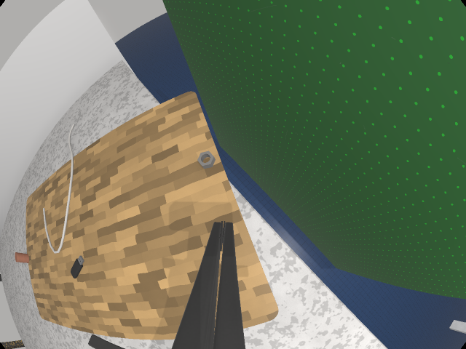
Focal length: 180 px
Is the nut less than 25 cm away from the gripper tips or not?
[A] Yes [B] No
[A] Yes
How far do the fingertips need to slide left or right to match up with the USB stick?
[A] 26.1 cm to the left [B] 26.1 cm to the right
[A] 26.1 cm to the left
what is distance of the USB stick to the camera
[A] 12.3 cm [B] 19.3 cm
[B] 19.3 cm
